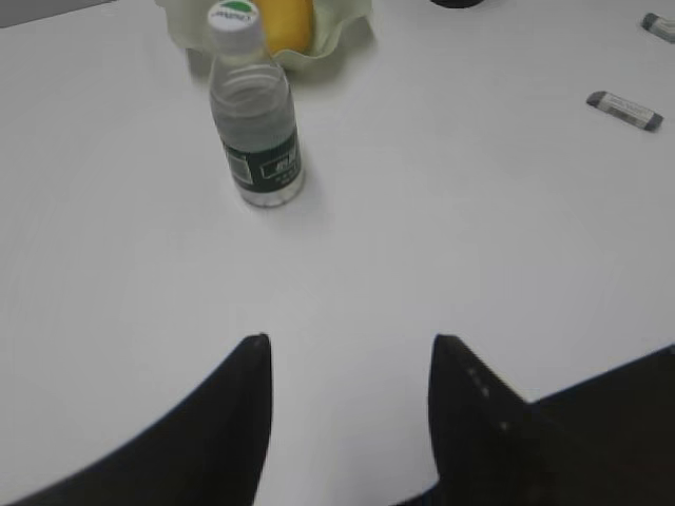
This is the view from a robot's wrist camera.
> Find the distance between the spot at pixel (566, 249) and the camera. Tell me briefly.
Looking through the camera, the spot at pixel (566, 249) is about 16.1 inches away.
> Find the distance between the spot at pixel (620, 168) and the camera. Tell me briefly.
Looking through the camera, the spot at pixel (620, 168) is about 17.6 inches away.
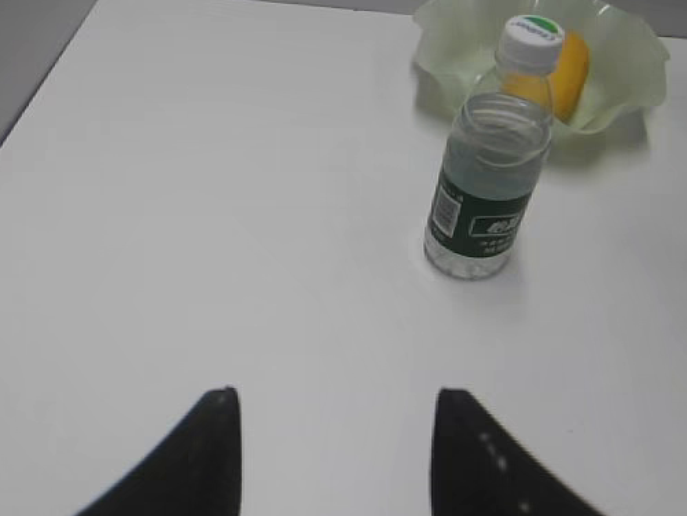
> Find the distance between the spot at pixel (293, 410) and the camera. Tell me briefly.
Looking through the camera, the spot at pixel (293, 410) is about 15.2 inches away.
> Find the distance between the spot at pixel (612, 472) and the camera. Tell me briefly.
Looking through the camera, the spot at pixel (612, 472) is about 14.8 inches away.
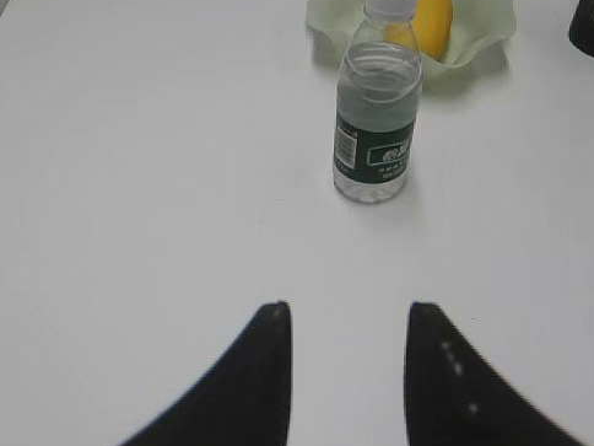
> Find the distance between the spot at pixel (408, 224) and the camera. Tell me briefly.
Looking through the camera, the spot at pixel (408, 224) is about 17.8 inches away.
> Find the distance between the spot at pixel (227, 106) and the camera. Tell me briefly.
Looking through the camera, the spot at pixel (227, 106) is about 21.3 inches away.
